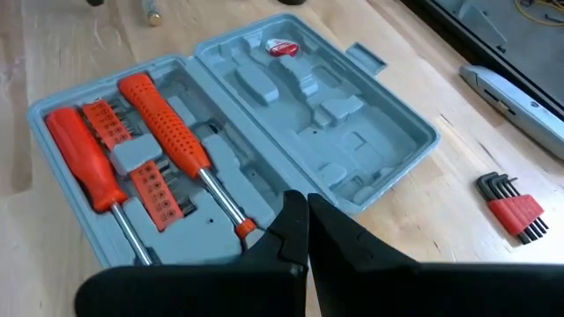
Out of point column 198, row 175 and point column 501, row 129, which one is the farther away?
Point column 501, row 129 is the more distant one.
Out of point column 505, row 24 and point column 393, row 196, which one is the farther away?
Point column 505, row 24 is the more distant one.
Out of point column 455, row 40 and point column 259, row 130, which one is the farther away?
Point column 455, row 40 is the more distant one.
